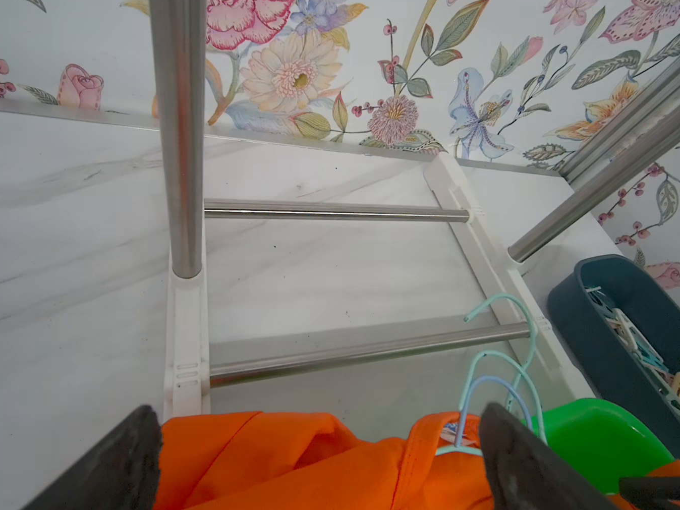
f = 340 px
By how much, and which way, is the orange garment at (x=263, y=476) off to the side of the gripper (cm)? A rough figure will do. Something like 3 centimeters to the left.
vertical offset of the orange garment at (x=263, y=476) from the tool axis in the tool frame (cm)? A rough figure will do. You'd move 9 centimeters down.
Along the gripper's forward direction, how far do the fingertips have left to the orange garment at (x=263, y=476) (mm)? About 36 millimeters, forward only.
